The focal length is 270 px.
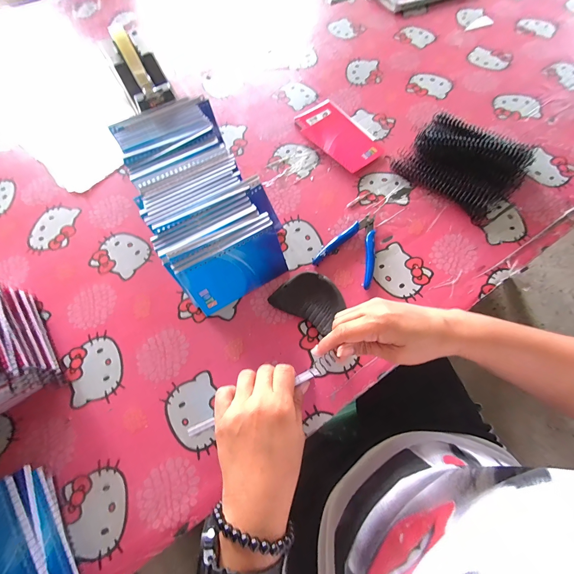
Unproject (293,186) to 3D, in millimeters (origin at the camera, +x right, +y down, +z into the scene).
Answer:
(11, -165, 450)

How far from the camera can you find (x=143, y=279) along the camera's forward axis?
39.6cm

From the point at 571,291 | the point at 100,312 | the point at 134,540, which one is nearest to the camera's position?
the point at 134,540

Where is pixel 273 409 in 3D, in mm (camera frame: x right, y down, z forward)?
(-11, 102, 226)

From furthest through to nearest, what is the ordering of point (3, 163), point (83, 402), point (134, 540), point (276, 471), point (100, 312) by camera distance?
point (3, 163) > point (100, 312) > point (83, 402) > point (134, 540) > point (276, 471)

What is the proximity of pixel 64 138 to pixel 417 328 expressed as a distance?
67.6cm

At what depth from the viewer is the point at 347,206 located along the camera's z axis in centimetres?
43.2

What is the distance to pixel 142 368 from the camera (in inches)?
13.82

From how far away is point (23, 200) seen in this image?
457 millimetres

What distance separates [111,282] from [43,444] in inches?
8.17

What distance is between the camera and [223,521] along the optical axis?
0.660 feet

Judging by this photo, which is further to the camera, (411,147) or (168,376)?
(411,147)

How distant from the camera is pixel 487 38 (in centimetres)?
58.7

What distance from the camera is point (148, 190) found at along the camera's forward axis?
0.362m

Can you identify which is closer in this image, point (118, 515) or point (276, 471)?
point (276, 471)

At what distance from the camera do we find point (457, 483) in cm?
26.6

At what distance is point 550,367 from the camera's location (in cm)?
25.2

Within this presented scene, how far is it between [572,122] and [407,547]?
69.2cm

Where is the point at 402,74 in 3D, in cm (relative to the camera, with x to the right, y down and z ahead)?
(23.2, -42.6, 54.7)

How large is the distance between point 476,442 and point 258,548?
34.5 cm

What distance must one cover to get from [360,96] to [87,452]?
703 mm

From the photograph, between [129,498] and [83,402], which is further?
[83,402]

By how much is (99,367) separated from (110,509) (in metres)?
0.157
